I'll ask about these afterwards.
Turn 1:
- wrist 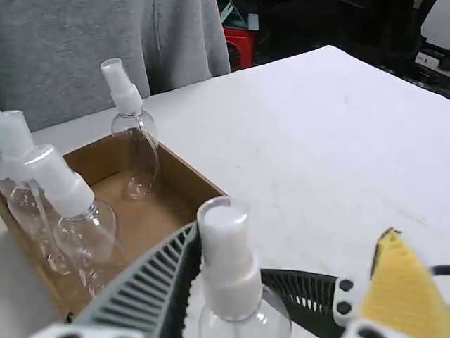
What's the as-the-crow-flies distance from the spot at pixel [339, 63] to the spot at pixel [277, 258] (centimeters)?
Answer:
47.7 cm.
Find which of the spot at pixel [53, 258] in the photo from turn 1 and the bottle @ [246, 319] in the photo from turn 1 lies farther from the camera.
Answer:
The spot at pixel [53, 258] in the photo from turn 1.
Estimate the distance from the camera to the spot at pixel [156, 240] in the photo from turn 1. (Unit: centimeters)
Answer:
31.9 cm.
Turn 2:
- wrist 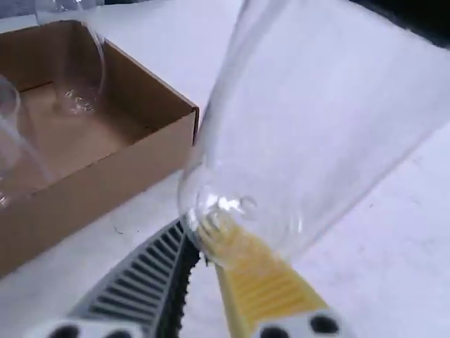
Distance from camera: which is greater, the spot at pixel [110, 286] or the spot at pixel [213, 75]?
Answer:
The spot at pixel [213, 75].
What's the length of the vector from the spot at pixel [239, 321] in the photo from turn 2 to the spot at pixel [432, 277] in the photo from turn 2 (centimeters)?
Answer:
22.4 cm.
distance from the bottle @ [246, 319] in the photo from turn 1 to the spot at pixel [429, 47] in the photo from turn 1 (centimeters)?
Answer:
184.1 cm.
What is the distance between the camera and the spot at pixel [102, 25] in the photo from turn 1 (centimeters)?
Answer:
38.5 cm.
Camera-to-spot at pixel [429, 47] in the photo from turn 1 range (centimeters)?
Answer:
154.2 cm.
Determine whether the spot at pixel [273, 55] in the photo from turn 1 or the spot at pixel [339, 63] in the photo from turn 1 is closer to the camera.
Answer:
The spot at pixel [339, 63] in the photo from turn 1.
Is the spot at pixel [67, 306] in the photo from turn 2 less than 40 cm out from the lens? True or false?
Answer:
True.
